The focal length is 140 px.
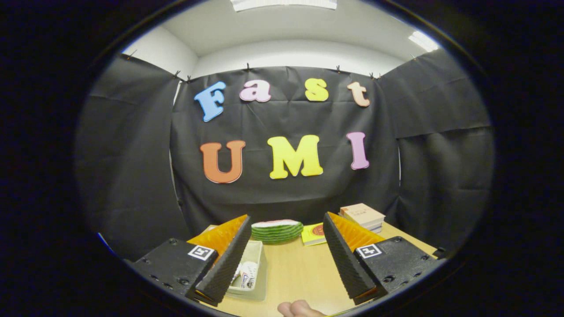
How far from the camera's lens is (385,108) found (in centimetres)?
97.3

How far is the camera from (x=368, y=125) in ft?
3.17

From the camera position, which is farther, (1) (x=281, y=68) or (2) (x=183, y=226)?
(1) (x=281, y=68)

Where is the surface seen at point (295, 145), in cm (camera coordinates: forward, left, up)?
(95.3, -6.6, 11.1)

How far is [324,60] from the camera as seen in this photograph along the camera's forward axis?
3.400 ft

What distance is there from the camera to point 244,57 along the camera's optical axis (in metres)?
1.02

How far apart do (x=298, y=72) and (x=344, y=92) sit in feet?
1.43

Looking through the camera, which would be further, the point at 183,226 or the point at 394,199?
the point at 394,199

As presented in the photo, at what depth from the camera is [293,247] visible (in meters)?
0.61

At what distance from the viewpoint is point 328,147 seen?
97.1 centimetres

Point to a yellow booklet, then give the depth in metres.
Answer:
[313,234], 0.664 metres

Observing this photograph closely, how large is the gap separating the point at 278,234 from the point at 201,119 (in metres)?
1.03

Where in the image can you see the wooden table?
[304,273]

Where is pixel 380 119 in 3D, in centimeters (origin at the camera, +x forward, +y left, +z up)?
(97.5, -81.6, 40.8)

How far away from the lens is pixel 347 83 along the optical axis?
99.4 centimetres

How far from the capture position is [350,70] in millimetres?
1022

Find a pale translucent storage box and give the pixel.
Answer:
[261, 276]

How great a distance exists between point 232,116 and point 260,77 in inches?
17.92

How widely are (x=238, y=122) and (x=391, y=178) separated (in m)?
1.32
